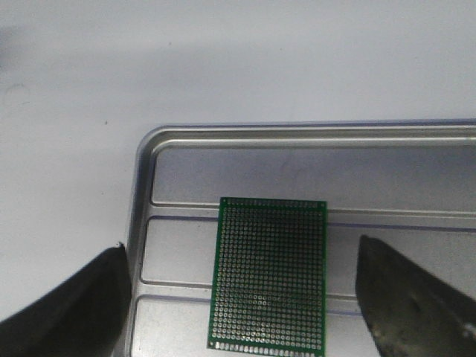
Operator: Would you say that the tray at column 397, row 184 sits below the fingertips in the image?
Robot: No.
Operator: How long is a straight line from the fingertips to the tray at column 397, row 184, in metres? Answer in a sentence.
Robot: I'd put it at 0.123m.
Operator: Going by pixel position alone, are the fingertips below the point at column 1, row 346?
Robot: No.
